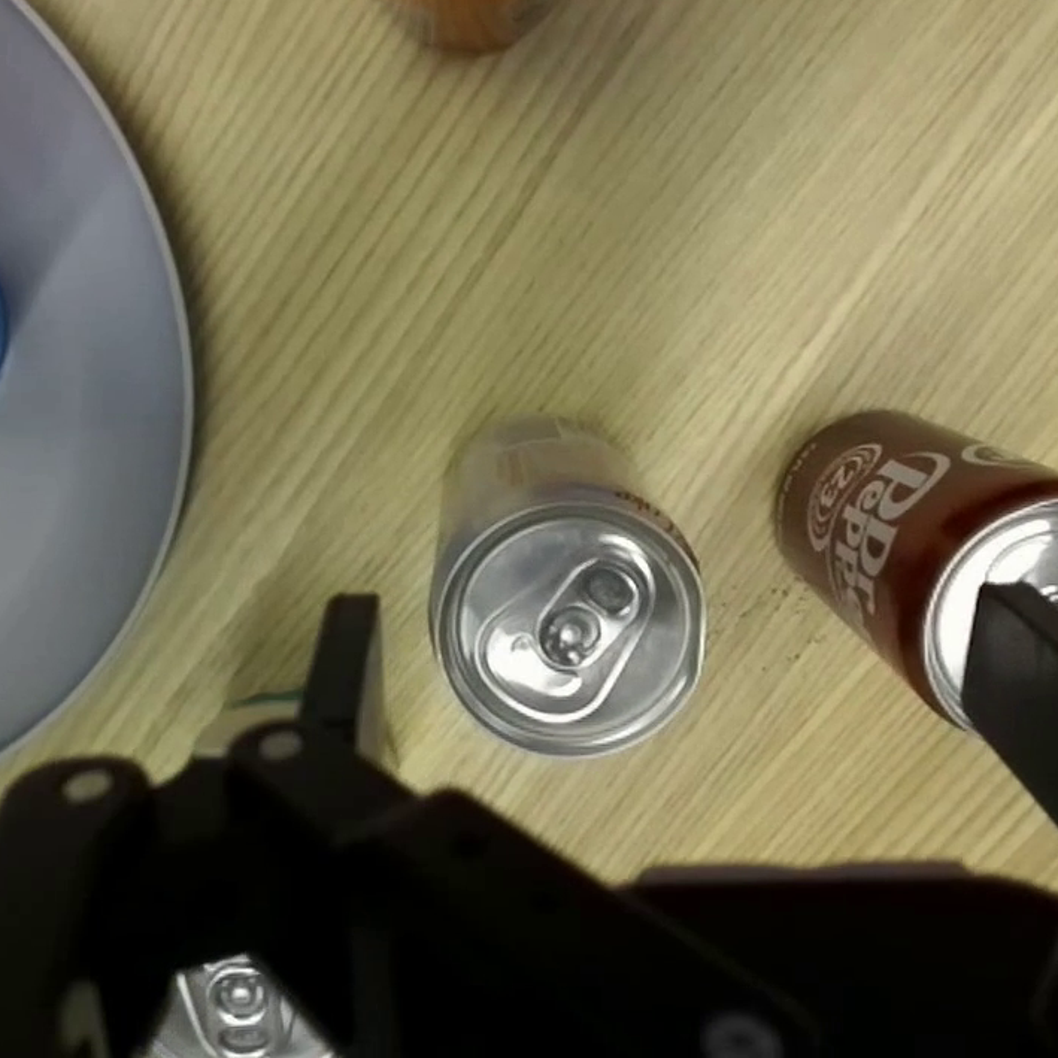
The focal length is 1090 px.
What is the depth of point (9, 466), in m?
0.311
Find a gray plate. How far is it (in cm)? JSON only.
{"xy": [105, 433], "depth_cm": 30.8}
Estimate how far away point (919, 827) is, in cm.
34.7
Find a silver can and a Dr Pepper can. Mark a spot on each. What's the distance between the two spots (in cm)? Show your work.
Silver can: at (567, 625), depth ≈ 21.6 cm
Dr Pepper can: at (896, 534), depth ≈ 23.7 cm
Difference in the image plane ≈ 7.5 cm
Depth difference = 23.7 - 21.6 = 2.1 cm
Straight-line distance = sqrt(difference in the image plane^2 + depth difference^2) = sqrt(7.5^2 + 2.1^2) = 7.8 cm
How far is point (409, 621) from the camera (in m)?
0.329
